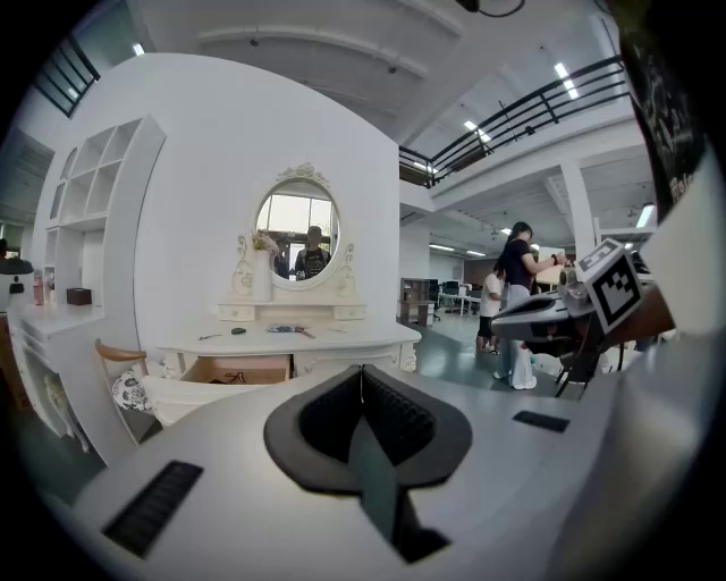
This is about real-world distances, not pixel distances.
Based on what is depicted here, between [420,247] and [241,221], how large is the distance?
448.5 cm

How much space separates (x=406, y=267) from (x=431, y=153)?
286.2 cm

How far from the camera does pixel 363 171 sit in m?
0.976

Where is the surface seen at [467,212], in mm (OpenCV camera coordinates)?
(2565, -1763, 3533)

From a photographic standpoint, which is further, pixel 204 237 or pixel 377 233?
pixel 377 233

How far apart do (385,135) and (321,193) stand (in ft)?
2.410

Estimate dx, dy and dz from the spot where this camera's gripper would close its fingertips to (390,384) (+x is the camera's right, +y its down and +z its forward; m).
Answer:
(0.008, -0.001, -0.027)

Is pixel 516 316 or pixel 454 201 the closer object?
pixel 516 316

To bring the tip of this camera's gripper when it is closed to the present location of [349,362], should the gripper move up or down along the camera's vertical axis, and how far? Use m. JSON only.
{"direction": "down", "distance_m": 0.225}

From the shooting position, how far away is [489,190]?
2177 mm

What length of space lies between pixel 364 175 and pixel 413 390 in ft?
3.887

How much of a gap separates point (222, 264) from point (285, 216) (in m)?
0.421

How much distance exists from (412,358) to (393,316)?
0.455 meters

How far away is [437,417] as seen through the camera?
0.053 metres

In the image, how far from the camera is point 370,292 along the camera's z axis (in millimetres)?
1040

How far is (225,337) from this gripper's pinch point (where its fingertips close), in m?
0.606

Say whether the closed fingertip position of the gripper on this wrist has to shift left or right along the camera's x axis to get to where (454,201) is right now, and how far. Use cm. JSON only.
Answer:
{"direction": "right", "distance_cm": 176.5}

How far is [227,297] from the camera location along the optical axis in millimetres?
743

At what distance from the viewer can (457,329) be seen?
11.558ft

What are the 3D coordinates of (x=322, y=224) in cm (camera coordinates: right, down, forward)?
(-21.9, -35.5, 93.4)

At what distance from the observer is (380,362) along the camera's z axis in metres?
0.632

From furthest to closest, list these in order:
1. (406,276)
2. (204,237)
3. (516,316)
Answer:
(406,276) → (204,237) → (516,316)

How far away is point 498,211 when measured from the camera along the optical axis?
10.272 feet

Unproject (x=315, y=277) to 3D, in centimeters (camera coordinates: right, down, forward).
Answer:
(-24.4, -4.7, 90.6)

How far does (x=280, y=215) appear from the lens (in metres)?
0.850

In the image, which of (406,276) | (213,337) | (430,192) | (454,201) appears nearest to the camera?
(213,337)
